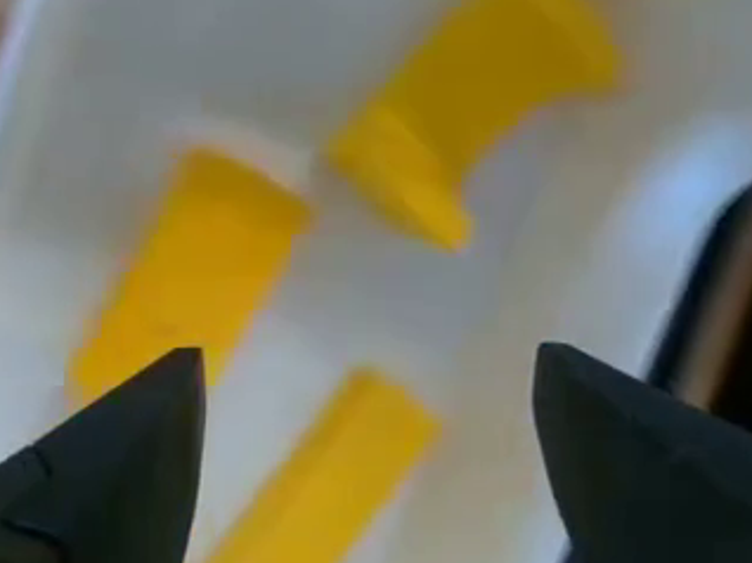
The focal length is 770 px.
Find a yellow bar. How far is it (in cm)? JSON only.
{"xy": [315, 507], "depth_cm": 20.0}
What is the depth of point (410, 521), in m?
0.221
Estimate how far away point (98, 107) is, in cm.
17.4
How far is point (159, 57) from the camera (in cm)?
17.6
